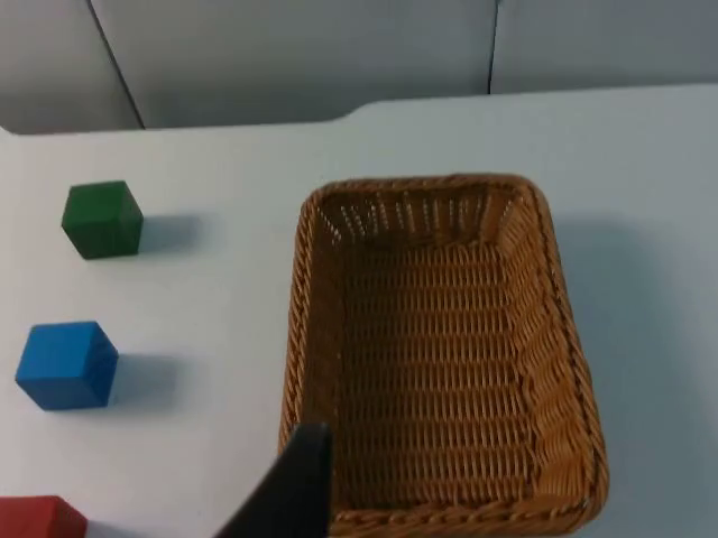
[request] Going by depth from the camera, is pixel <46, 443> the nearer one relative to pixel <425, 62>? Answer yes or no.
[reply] Yes
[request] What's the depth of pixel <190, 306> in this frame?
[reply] 58.9 cm
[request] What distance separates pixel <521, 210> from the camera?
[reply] 55.9 cm
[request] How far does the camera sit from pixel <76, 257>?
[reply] 63.5 cm
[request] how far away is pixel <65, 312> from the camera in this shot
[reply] 59.6 cm
